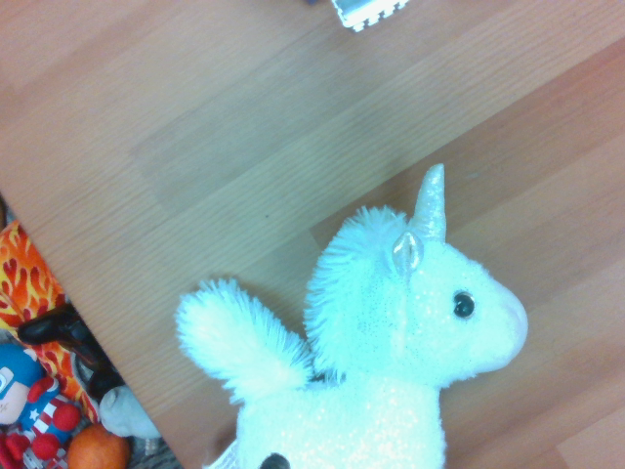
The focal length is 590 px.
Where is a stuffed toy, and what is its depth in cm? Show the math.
Location: (406, 318)
Edge pixels: (237, 418), (500, 285)
Apparent span = √((500 − 237)² + (418 − 285)²) = 295 px
Actual span ≈ 13.5 cm
Depth = focal length × actual span / apparent span = 590 × 13.5 / 295 = 27.0 cm
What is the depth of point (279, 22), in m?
0.291
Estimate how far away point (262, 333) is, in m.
0.278
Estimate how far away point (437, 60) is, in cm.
29.0
